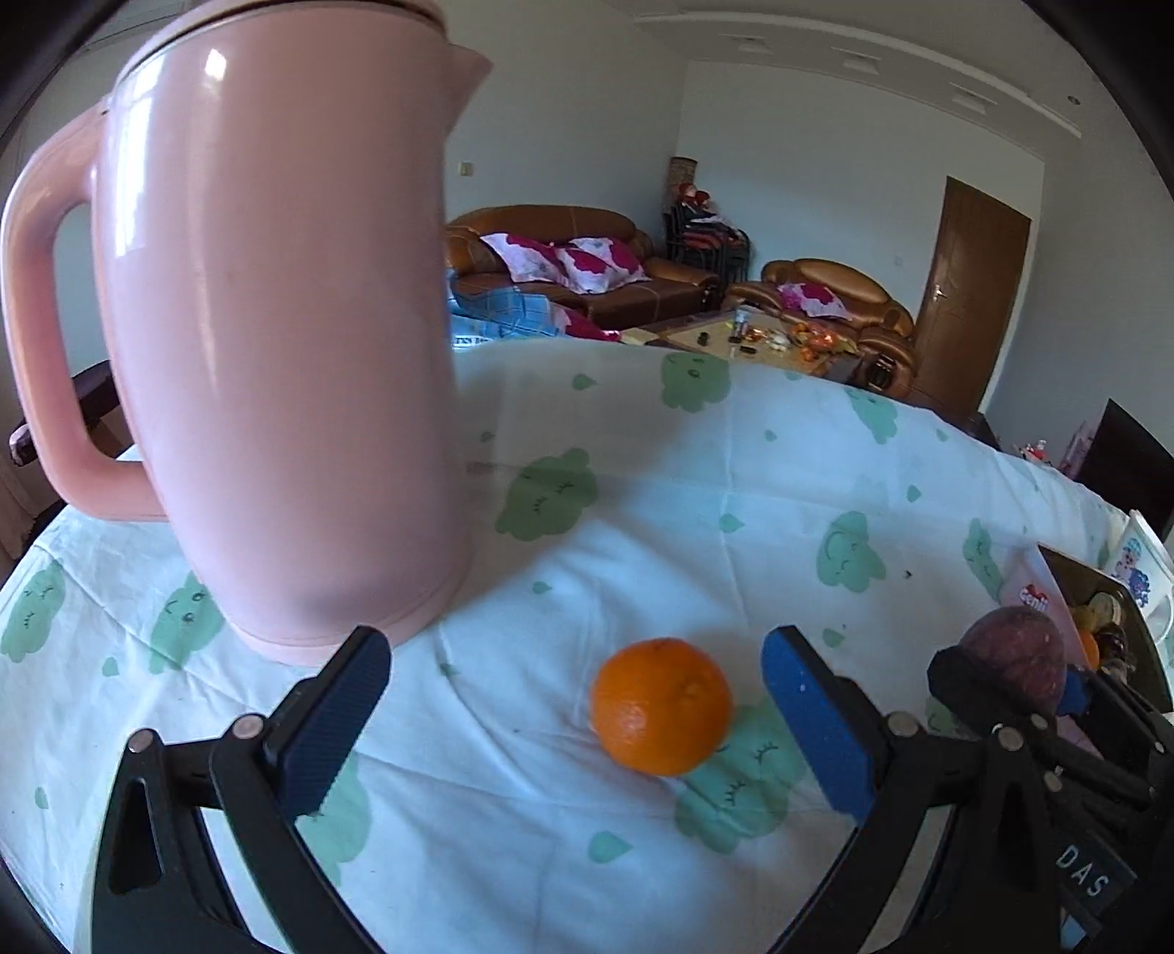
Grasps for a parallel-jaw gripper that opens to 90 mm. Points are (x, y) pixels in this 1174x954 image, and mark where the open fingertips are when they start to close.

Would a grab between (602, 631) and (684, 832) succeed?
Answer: Yes

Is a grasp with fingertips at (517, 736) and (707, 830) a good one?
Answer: No

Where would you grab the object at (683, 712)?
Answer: [[565, 676], [738, 763]]

